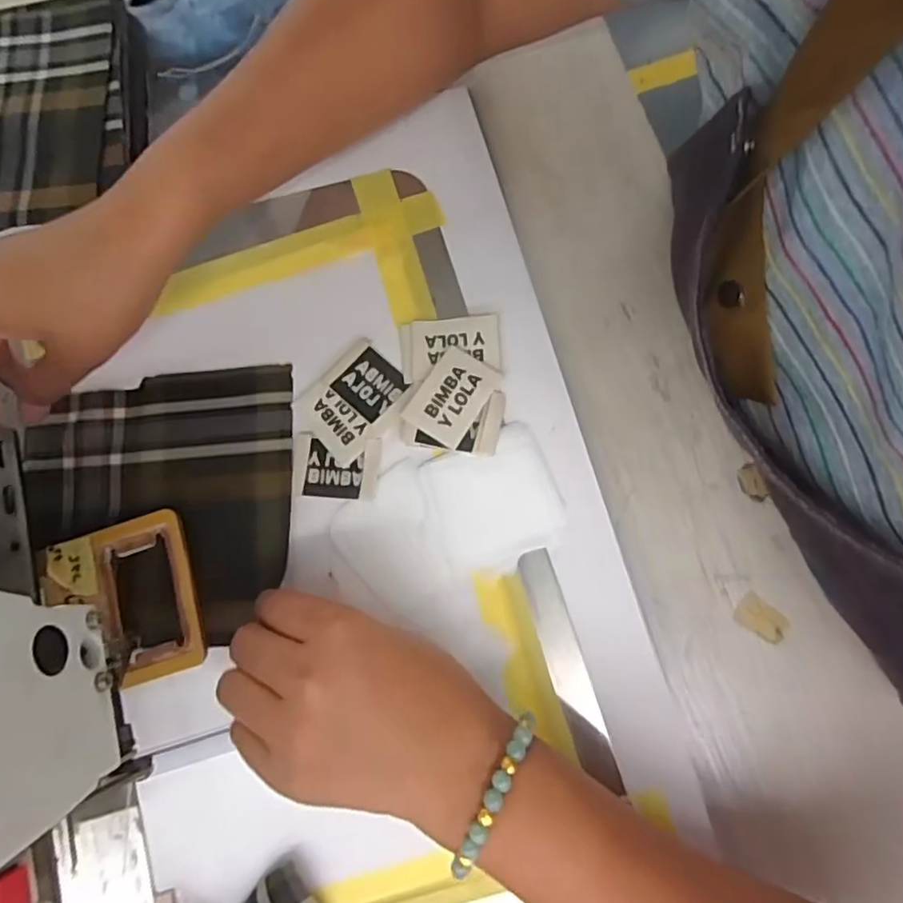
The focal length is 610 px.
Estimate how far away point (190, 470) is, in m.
0.333
